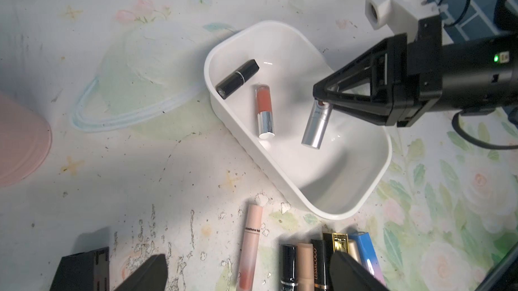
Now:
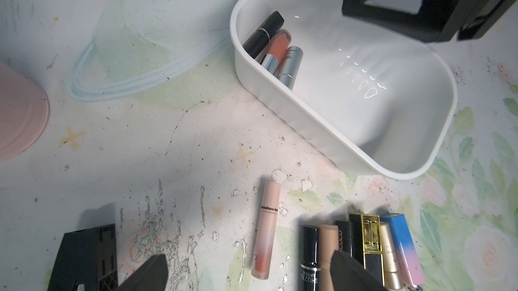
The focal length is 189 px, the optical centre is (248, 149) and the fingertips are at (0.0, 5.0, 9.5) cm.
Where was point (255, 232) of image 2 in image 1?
[240, 252]
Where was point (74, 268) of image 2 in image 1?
out of view
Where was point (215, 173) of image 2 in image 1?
[204, 198]
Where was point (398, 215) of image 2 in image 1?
[364, 233]
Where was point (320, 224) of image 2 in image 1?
[298, 243]
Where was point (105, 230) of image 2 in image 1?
[101, 253]
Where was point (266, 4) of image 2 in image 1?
[245, 51]
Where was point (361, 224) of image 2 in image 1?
[332, 242]
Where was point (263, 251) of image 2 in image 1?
[247, 268]
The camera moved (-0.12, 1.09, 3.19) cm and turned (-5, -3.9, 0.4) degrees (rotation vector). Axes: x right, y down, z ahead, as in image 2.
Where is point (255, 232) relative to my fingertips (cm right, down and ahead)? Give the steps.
In image 1: (240, 252)
Lens distortion: small
With the camera's turn undone = (240, 252) rotated by (5, 3.9, -0.4) degrees = (254, 231)
Parallax in x = 254 - 255 = -1 px, too small to triangulate
Depth: about 21.4 cm
Right of the camera: about 0.8 cm
Down from the camera: about 8.8 cm
Offset = (right, down, depth) - fingertips = (0.8, 8.8, 21.4) - (0.0, 5.0, 9.5) = (0.8, 3.8, 11.9) cm
Between the fingers? no
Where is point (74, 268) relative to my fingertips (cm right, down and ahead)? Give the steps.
In image 1: out of view, so can't triangulate
Depth: about 15.8 cm
Right of the camera: about -14.6 cm
Down from the camera: about 9.3 cm
Offset = (right, down, depth) - fingertips = (-14.6, 9.3, 15.8) - (0.0, 5.0, 9.5) = (-14.6, 4.3, 6.3) cm
Between the fingers? no
